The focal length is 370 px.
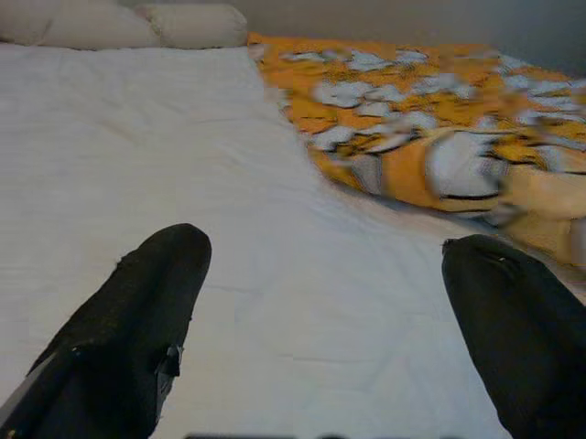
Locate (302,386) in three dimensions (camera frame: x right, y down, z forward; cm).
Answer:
(0.4, 12.6, 28.1)

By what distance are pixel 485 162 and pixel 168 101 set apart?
577mm

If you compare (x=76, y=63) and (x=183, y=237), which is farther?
(x=76, y=63)

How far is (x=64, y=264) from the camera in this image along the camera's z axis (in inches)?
14.10

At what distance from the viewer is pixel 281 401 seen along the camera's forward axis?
0.890 ft

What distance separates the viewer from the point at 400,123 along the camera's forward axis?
0.645m

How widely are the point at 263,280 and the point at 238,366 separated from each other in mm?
91

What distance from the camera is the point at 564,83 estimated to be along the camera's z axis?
0.959 metres

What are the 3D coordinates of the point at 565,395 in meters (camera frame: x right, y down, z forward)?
(0.044, 0.029, 0.062)

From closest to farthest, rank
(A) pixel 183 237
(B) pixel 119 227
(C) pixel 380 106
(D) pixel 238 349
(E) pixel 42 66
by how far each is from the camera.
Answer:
(A) pixel 183 237, (D) pixel 238 349, (B) pixel 119 227, (C) pixel 380 106, (E) pixel 42 66

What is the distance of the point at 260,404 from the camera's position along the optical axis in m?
0.268

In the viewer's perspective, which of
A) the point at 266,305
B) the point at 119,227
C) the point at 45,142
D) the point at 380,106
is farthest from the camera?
the point at 380,106

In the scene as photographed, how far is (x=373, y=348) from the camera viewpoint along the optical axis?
1.019ft

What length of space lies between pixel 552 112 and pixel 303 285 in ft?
2.447

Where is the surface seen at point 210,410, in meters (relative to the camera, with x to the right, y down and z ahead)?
(-0.061, 0.135, 0.262)

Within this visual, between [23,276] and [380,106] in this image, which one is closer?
[23,276]

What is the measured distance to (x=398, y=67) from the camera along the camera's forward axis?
0.990m

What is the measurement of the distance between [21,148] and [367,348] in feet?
1.793

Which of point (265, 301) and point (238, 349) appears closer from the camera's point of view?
point (238, 349)

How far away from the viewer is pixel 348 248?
0.406m

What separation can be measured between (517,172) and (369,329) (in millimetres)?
230

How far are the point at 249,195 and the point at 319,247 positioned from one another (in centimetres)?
12.6

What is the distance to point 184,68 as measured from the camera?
0.893 metres
